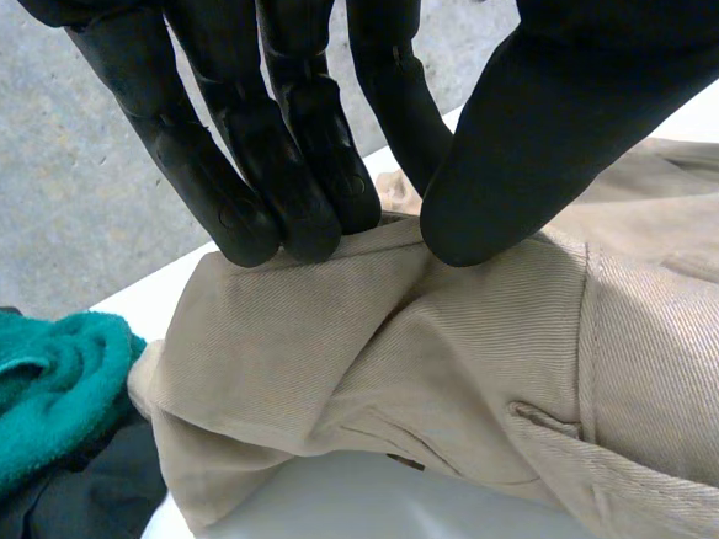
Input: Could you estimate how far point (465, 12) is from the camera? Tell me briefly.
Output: Point (465, 12) lies at roughly 28.5 inches from the camera.
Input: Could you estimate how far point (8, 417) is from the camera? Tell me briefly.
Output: Point (8, 417) lies at roughly 10.6 inches from the camera.
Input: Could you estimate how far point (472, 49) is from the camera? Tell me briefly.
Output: Point (472, 49) lies at roughly 29.5 inches from the camera.
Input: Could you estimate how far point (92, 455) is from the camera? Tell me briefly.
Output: Point (92, 455) lies at roughly 11.4 inches from the camera.
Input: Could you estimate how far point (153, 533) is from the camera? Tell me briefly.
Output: Point (153, 533) lies at roughly 9.9 inches from the camera.
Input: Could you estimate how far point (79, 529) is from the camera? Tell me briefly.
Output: Point (79, 529) lies at roughly 9.2 inches from the camera.
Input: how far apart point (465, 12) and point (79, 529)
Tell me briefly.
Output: The distance separating point (465, 12) and point (79, 529) is roughly 30.4 inches.
